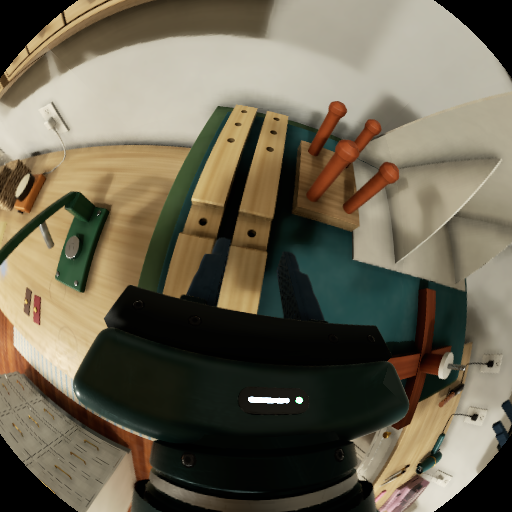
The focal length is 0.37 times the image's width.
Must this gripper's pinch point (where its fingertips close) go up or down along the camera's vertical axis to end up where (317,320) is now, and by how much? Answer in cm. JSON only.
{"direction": "down", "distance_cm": 3.2}

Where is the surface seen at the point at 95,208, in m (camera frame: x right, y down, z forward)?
(-0.342, -0.101, 0.289)

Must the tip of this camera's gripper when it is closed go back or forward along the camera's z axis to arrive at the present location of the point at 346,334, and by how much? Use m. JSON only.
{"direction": "back", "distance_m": 0.087}

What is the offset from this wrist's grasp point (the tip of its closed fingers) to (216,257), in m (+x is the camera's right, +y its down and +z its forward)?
(-0.024, 0.001, -0.037)

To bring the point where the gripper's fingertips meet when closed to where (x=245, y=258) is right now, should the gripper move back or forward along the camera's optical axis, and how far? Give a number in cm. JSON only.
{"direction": "forward", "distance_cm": 2.3}

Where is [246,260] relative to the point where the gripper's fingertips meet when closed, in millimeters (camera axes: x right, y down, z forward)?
(-8, 5, 22)

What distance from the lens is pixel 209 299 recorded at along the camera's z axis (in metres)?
0.08

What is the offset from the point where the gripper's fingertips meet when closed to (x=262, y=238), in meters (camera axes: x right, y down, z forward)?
(0.008, -0.018, 0.040)

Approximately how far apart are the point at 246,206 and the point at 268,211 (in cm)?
2.3

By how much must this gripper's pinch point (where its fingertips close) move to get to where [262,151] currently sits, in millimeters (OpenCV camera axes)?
(9, -133, 61)

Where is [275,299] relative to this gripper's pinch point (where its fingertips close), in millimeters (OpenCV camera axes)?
(21, 45, 35)

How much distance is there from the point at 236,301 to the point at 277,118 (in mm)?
275

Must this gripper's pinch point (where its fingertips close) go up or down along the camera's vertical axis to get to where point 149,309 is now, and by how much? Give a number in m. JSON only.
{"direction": "down", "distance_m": 0.018}

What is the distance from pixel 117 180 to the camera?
33.0cm

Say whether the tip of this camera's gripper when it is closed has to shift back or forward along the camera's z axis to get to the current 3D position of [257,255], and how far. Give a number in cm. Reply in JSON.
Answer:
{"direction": "forward", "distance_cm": 2.5}

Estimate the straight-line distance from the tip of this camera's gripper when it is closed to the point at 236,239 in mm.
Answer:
43

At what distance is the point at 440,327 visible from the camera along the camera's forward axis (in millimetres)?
216

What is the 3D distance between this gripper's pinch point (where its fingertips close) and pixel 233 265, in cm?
2.9

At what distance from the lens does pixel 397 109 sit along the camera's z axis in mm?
187
